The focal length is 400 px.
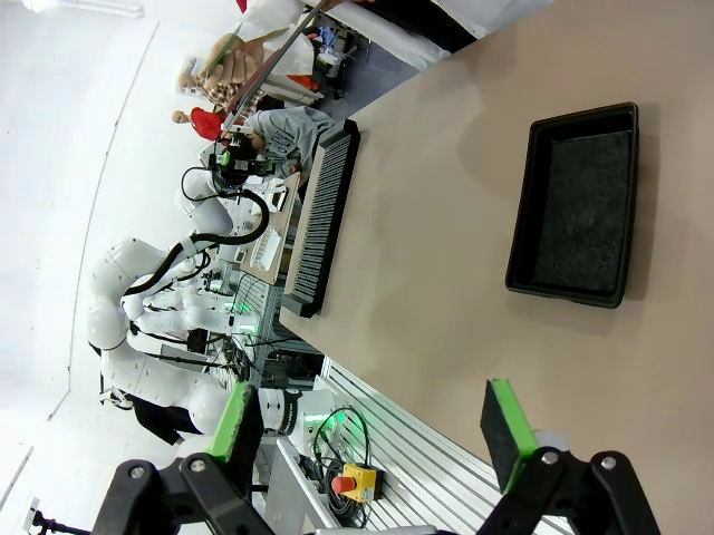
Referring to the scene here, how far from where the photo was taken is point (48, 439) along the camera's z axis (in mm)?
3198

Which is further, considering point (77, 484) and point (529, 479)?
point (77, 484)

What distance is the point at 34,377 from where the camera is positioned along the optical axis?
4177mm

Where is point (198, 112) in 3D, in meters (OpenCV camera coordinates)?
(-1.969, -2.010, 4.331)

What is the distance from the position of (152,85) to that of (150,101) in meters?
0.249

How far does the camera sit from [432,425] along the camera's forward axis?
0.495 metres

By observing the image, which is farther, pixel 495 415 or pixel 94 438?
pixel 94 438

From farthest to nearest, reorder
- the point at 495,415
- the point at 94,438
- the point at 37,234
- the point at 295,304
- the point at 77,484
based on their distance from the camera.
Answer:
the point at 37,234, the point at 94,438, the point at 77,484, the point at 295,304, the point at 495,415

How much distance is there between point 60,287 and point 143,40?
358.7 centimetres

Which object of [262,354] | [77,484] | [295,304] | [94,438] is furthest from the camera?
[94,438]

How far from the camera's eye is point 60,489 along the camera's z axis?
8.318 ft

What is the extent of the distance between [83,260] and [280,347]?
407.1 cm

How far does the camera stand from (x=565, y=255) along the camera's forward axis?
355 millimetres

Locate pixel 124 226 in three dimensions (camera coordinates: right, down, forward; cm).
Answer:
(-317.4, -67.5, 474.1)

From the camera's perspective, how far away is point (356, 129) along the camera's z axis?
3.018 ft

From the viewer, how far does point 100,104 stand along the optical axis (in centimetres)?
423.6

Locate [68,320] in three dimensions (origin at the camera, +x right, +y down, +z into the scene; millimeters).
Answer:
(-3999, 600, 4468)

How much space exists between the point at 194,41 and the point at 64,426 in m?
5.371

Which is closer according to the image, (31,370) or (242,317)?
(242,317)

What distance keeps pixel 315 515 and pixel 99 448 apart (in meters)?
3.938

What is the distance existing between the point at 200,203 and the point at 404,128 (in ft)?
1.707

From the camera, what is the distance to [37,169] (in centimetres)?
391.1

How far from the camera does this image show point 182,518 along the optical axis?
0.119 metres
